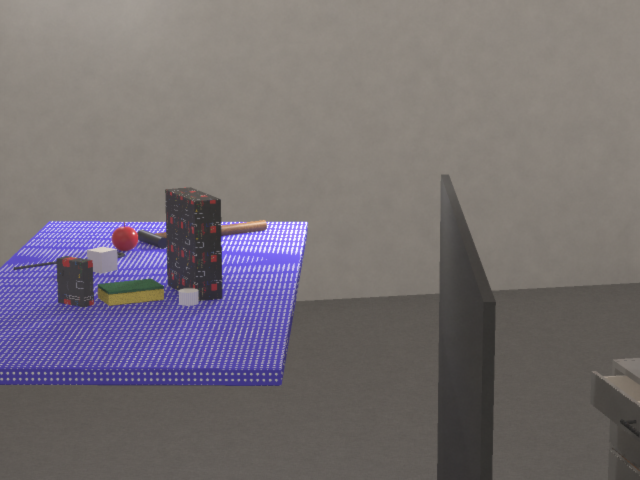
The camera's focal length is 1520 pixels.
Estimate depth: point column 215, row 235. (Unit: feet)
Answer: 9.7
What is the Euclidean distance between the cap seen at column 188, row 297 and the box seen at column 194, row 242 (feet)?
Answer: 0.4
Which of point column 368, row 155 and the cap seen at column 188, row 297 is the camera farther from?
Answer: point column 368, row 155
what depth is the box seen at column 194, row 242 at
(Unit: feet)
Answer: 9.6
I'd like the distance from the camera to the block seen at column 103, row 259. (Unit: feet)
Answer: 10.5
What's the camera depth reading for point column 337, row 181 (feet)?
Answer: 21.6
I need to know which is nearer the camera, point column 405, row 303 or point column 238, row 230.
Answer: point column 238, row 230
Depth reading at point column 391, row 294 (feet)?
Answer: 22.1
